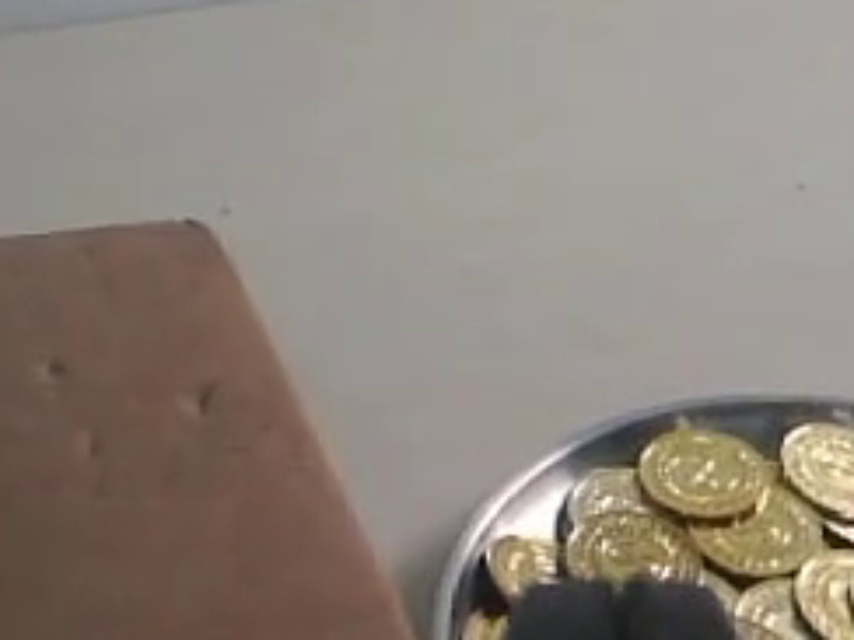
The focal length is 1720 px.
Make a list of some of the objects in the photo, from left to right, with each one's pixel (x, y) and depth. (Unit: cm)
- gold coin: [701, 473]; 44.7 cm
- gold coin: [782, 533]; 43.6 cm

